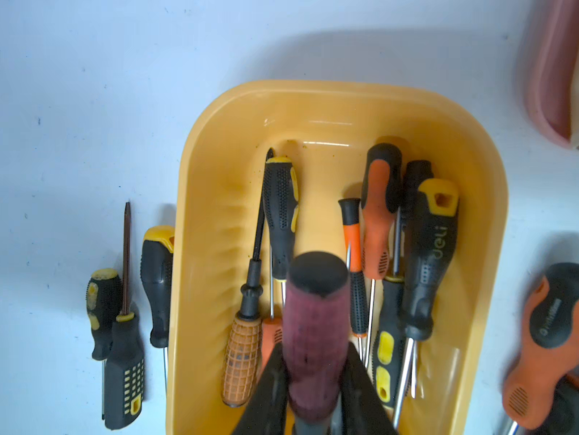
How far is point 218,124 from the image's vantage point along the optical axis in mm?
138

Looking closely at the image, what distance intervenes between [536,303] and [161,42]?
1.071 ft

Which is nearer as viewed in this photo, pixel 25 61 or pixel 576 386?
pixel 576 386

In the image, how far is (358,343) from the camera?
178 mm

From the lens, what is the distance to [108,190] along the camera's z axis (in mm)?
241

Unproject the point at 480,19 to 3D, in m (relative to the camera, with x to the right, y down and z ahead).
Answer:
(0.123, -0.118, 0.145)

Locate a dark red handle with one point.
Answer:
(316, 309)

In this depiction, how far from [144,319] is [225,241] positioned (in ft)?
0.437

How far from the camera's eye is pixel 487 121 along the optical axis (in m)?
0.148

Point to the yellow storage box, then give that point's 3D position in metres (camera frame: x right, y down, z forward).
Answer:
(210, 158), at (-0.046, -0.032, 0.148)

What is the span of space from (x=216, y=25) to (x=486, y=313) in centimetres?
25.1

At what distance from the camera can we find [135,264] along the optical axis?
0.241 metres

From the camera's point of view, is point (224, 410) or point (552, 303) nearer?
point (552, 303)

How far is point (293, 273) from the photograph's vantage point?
71 millimetres

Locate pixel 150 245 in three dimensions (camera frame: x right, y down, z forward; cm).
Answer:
(-10.6, 2.0, 19.8)

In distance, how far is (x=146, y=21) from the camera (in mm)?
215

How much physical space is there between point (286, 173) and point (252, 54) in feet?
0.316

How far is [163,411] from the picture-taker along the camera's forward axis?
249 mm
